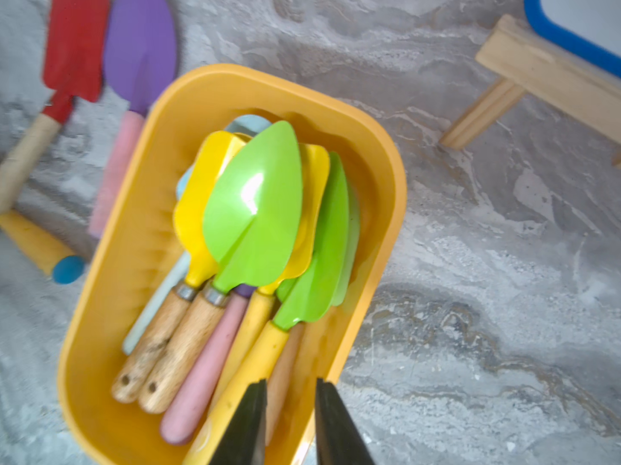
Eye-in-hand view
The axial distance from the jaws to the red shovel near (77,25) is 244 mm.
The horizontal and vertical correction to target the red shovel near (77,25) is 196 mm to the left and 130 mm up.
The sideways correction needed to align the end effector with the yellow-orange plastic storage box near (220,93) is 49 mm to the left.
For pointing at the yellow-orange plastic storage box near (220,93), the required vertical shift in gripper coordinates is up.
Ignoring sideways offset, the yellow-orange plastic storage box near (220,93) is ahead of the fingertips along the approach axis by 142 mm.
